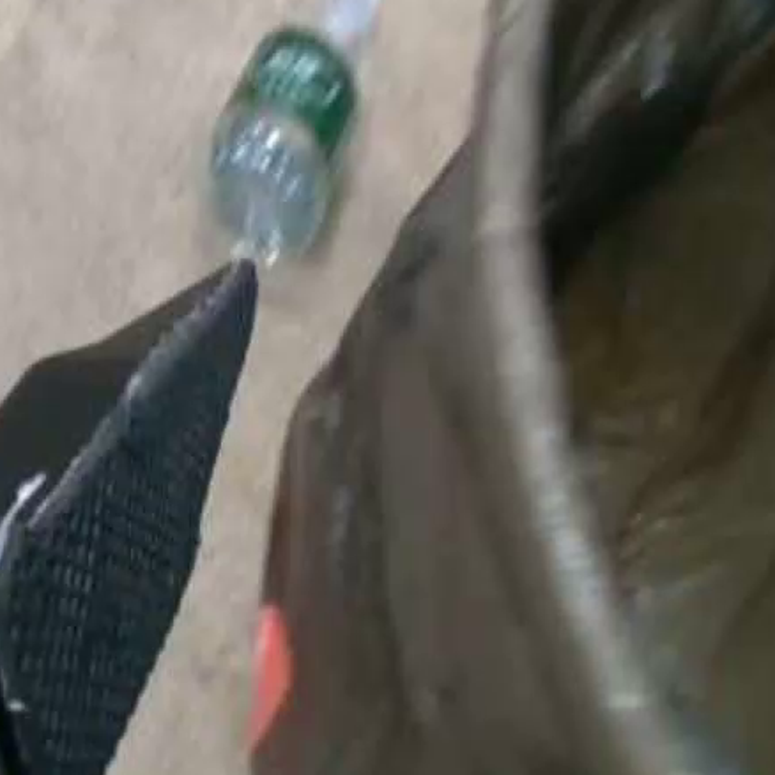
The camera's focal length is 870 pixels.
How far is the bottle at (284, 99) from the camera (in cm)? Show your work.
True size ≈ 5.2 cm
Edges: (233, 87), (354, 116)
Size in the image = √((354 − 233)² + (116 − 87)²) = 124 px
Depth = focal length × true size / size in the image = 870 × 5.2 / 124 = 36.5 cm
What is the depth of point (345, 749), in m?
0.181
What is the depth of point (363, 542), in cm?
18.6
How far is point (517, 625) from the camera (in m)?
0.130
